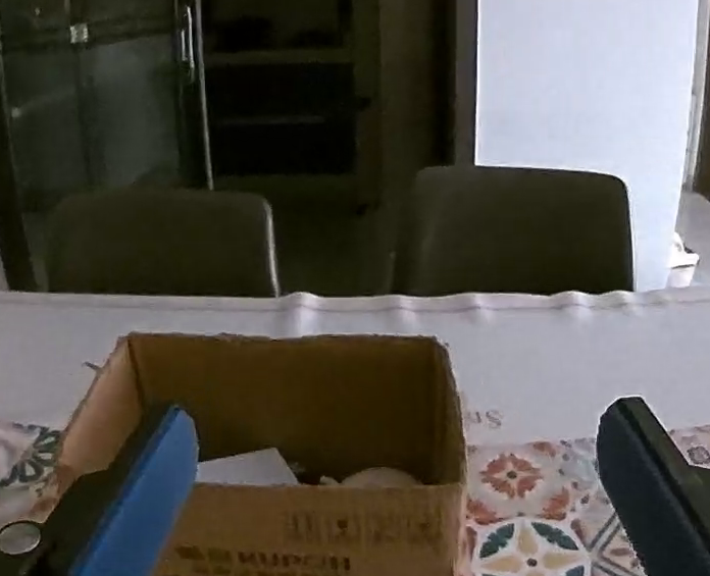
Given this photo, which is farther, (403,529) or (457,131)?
(457,131)

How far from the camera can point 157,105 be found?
5.391 ft

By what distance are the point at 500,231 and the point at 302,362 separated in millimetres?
592

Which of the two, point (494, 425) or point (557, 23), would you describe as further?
point (557, 23)

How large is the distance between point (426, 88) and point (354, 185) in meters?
0.372

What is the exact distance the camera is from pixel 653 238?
1.644 m

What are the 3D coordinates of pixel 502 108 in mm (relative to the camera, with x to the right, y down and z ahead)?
(366, -446, 1494)

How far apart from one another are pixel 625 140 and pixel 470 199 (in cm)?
81.2

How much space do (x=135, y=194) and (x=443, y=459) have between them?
2.160ft

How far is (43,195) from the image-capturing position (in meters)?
1.786

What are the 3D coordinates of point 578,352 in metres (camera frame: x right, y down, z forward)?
(0.249, 0.075, 0.672)

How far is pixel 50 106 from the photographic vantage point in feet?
5.440

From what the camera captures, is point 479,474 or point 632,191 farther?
point 632,191

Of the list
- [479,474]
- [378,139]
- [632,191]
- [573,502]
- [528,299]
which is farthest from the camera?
[378,139]

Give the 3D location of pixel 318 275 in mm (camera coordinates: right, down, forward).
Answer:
(-119, -39, 2064)

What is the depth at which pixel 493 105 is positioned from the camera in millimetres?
1491

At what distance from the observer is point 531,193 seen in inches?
37.25

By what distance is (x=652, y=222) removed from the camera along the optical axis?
1623 millimetres

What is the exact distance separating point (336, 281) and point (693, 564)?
1.988m

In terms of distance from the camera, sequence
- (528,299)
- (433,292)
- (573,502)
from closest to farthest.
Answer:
(573,502) → (528,299) → (433,292)

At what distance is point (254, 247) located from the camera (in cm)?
85.3

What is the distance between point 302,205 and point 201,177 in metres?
0.372

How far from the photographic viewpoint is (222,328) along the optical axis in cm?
75.4
